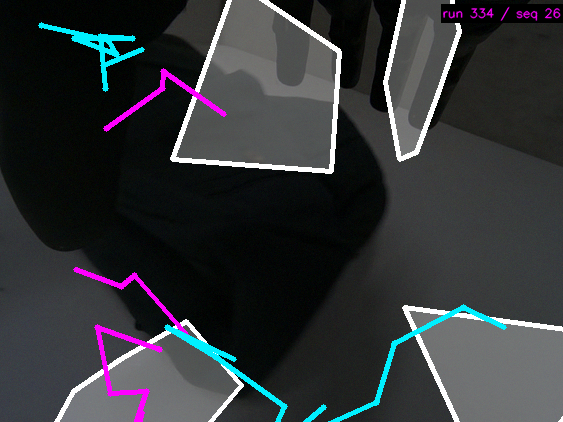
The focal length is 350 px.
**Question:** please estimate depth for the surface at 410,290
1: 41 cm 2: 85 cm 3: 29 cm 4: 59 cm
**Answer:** 3

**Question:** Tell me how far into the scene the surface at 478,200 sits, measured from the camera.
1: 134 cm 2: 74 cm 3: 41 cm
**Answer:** 3

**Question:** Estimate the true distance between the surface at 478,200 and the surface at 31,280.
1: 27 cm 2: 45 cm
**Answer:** 2

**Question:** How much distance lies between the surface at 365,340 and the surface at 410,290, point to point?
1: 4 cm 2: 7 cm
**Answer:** 2

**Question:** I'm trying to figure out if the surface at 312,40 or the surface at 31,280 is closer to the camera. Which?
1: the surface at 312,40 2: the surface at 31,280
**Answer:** 2

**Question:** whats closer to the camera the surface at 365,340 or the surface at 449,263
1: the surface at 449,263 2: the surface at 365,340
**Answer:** 2

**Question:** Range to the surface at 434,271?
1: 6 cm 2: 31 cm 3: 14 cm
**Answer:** 2

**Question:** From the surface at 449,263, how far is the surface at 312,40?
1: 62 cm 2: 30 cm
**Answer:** 1

